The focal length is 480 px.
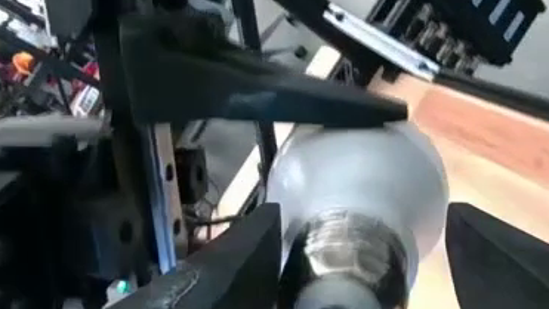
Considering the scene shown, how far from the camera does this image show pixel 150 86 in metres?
0.14

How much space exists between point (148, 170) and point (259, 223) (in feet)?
0.28

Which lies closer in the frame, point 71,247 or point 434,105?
point 71,247

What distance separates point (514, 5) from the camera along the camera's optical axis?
66.7 cm

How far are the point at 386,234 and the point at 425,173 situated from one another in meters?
0.04

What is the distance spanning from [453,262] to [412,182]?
34 millimetres

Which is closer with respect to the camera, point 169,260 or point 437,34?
point 169,260

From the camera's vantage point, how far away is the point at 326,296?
92mm

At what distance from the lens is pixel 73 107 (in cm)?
279.3

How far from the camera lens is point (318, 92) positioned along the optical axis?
140 millimetres

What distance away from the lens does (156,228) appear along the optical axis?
17.4cm

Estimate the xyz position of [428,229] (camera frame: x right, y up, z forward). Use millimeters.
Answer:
(42, -21, 127)

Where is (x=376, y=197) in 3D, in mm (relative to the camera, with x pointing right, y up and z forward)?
(25, -11, 117)

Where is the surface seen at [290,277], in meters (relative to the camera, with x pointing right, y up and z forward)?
(0.004, -0.025, 0.100)

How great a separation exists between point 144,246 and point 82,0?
0.08 metres

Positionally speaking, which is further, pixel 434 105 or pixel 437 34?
pixel 437 34

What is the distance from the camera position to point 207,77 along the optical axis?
0.14m

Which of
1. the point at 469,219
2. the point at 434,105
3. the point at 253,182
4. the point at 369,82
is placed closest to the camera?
the point at 469,219

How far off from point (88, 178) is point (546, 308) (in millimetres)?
132

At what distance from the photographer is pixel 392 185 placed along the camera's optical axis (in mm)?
123

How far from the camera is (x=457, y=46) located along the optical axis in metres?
0.68

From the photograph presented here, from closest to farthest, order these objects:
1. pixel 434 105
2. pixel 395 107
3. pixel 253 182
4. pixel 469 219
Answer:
pixel 469 219 → pixel 395 107 → pixel 434 105 → pixel 253 182

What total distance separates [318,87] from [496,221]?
0.229 feet
